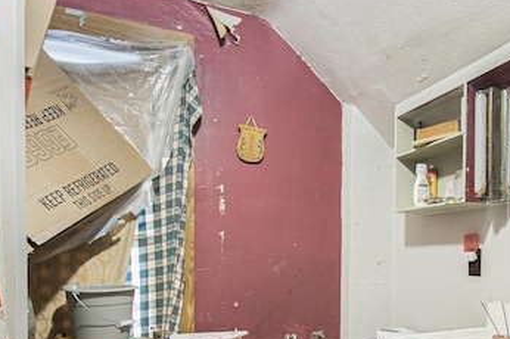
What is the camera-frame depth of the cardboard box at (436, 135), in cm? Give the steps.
Edge pixels: (414, 139), (460, 124)
Actual span across the line of sight ≈ 21.8 cm
Span in the image = √((460 − 414)² + (139 − 124)²) = 48 px
Focal length ≈ 430 px
Distance from the camera = focal length × actual span ÷ span in the image = 430 × 21.8 ÷ 48 = 195.3 cm
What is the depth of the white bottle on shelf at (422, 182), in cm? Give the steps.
Edge pixels: (421, 163), (421, 206)
Actual span across the line of sight ≈ 21.3 cm
Span in the image = 206 − 163 = 43 px
Distance from the camera = focal length × actual span ÷ span in the image = 430 × 21.3 ÷ 43 = 213.0 cm
